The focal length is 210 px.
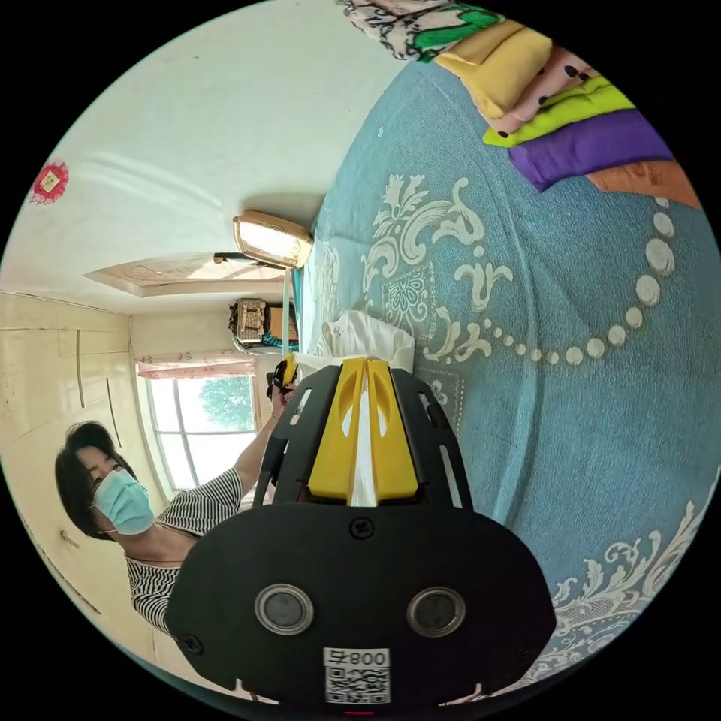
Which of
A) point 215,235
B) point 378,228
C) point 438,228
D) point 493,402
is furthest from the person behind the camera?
point 215,235

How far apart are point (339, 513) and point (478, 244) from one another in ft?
0.611

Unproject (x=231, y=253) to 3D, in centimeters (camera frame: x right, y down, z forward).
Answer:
(-75.1, -64.9, 96.1)

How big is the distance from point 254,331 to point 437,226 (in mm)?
2291

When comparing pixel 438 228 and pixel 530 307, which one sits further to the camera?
pixel 438 228

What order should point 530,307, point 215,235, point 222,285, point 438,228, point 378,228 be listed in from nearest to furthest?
point 530,307
point 438,228
point 378,228
point 215,235
point 222,285

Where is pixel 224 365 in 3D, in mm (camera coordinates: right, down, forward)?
(-1934, -21, 2574)

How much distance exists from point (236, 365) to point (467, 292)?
3107 mm

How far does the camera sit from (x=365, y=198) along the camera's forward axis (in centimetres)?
30.4

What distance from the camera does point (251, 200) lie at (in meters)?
0.538

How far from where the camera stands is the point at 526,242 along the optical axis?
97 millimetres

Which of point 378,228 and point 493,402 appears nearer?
point 493,402

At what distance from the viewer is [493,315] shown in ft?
0.428

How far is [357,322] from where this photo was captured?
34.1cm

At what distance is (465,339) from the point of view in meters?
0.157

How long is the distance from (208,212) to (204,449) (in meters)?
3.647

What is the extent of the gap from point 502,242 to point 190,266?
1828mm

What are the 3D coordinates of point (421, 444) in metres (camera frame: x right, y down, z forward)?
(0.022, 0.028, 0.072)

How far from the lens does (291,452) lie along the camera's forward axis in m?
0.068

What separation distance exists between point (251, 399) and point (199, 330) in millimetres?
1290

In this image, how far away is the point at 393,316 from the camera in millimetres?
257

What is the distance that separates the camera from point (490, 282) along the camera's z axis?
5.10 inches

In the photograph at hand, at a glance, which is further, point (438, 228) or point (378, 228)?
point (378, 228)
